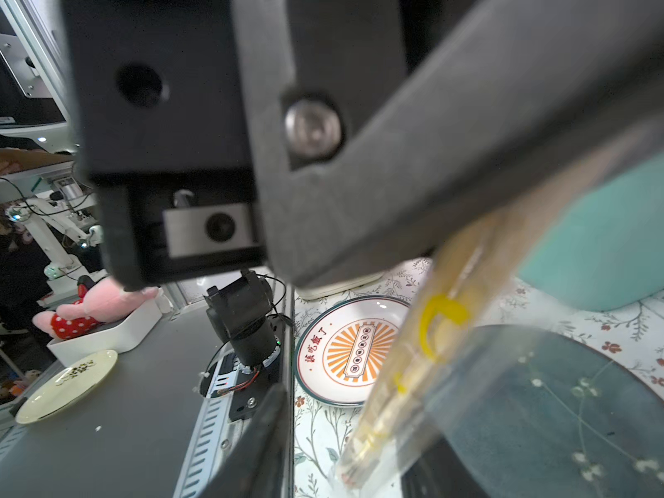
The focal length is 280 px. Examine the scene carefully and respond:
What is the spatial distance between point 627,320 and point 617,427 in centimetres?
16.1

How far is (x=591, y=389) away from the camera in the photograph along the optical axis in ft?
0.875

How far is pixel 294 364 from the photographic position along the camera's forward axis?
1.337 feet

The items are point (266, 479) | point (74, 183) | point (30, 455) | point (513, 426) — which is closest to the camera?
point (266, 479)

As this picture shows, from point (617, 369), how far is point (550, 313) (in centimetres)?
11.8

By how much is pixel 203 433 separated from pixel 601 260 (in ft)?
1.773

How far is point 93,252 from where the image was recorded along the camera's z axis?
1.078 m

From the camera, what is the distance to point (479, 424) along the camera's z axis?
27.6 cm

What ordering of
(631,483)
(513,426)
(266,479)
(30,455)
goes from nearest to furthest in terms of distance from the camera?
(266,479) → (631,483) → (513,426) → (30,455)

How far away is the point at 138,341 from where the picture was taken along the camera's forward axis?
0.635 metres

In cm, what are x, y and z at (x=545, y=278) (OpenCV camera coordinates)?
(30.9, 3.9, 39.2)

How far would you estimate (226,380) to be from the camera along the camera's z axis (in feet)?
1.479

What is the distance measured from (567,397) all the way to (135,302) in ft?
2.501

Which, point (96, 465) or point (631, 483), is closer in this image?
point (631, 483)

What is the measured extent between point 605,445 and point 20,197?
1.184 m

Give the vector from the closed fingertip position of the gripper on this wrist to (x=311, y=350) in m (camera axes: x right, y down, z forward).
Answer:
(-0.036, 0.098, 0.342)

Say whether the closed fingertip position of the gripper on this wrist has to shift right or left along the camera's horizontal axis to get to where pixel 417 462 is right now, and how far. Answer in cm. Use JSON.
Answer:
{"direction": "right", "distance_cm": 1.6}

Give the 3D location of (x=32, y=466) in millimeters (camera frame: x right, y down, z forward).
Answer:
(-430, 292, 421)

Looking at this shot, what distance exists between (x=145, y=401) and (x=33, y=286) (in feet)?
3.295

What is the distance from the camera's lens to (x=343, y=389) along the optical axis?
36.3cm

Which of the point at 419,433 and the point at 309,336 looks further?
the point at 309,336

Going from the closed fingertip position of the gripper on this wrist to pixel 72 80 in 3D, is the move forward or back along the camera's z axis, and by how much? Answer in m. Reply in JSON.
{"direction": "back", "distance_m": 0.056}

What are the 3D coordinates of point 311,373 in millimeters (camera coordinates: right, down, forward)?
(-28, 163, 396)

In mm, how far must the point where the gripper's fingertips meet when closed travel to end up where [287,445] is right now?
297

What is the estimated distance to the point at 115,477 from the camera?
14.34 inches

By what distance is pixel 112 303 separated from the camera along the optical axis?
0.603 meters

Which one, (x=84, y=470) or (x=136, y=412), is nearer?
(x=84, y=470)
